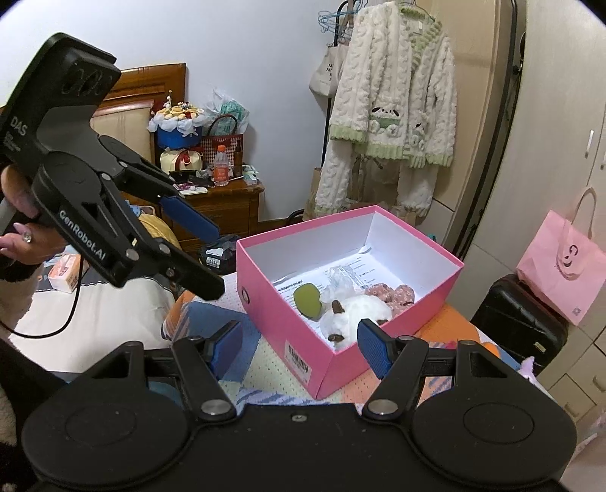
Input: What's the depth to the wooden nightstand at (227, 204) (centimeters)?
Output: 114.7 cm or so.
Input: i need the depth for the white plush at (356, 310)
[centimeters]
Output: The white plush at (356, 310) sits about 32.4 cm away.
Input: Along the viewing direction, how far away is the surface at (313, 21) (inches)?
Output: Its depth is about 41.5 in.
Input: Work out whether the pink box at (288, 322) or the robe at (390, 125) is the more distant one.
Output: I'd go with the robe.
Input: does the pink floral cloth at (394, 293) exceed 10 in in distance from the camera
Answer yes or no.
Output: yes
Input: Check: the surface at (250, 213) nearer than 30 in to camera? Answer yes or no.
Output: no
